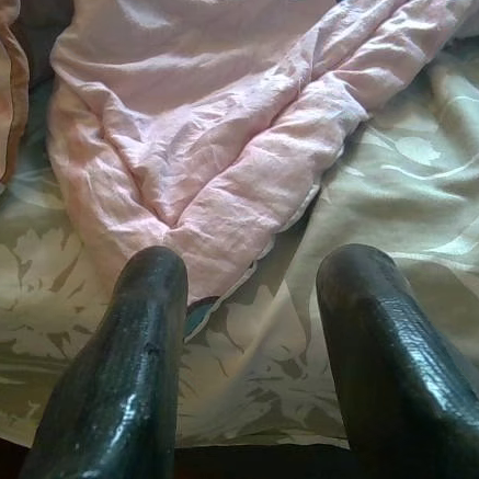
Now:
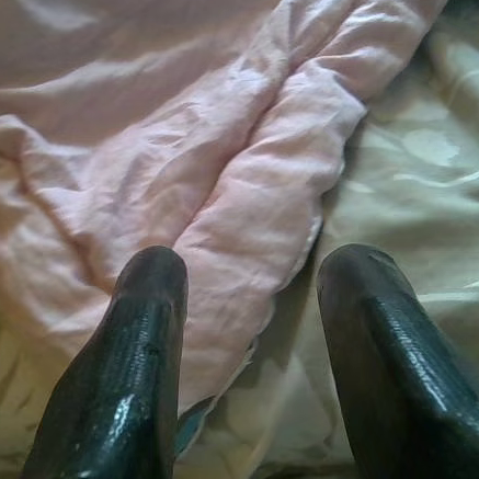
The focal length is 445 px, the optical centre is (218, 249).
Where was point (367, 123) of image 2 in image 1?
[369, 126]
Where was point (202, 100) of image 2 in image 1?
[241, 92]
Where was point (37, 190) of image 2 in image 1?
[112, 135]
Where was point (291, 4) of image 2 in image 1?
[319, 29]
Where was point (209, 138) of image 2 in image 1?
[242, 116]
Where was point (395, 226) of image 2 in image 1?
[376, 200]
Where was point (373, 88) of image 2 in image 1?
[376, 99]
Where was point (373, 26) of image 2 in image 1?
[382, 52]
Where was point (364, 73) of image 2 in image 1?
[370, 87]
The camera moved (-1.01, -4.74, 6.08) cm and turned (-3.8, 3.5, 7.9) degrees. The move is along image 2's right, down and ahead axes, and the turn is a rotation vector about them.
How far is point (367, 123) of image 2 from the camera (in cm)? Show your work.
Match in image 1: (369, 126)
Lens distortion: small
Without the rotation = (369, 126) rotated by (3.8, -3.5, -7.9) degrees = (322, 78)
Shift in x = 322 − 367 = -45 px
Pixels from centre = 322 − 218 = 104 px
Depth = (focal length × move right − pixels from centre × move ahead) ÷ shift = (445 × (-1.01) − 104 × 6.08) ÷ (-45) = (-449.45 − 632.32) ÷ (-45) = -1081.77 ÷ (-45) = 24.0 cm
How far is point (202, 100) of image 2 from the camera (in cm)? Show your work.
Match in image 1: (241, 92)
Lens distortion: small
Without the rotation = (241, 92) rotated by (3.8, -3.5, -7.9) degrees = (190, 58)
Shift in y = 58 − 100 = -42 px
Pixels from centre = 58 − 249 = -191 px
Depth = (focal length × move down − pixels from centre × move ahead) ÷ shift = (445 × (-4.74) − (-191) × 6.08) ÷ (-42) = (-2109.3 − (-1161.28)) ÷ (-42) = -948.02 ÷ (-42) = 22.6 cm
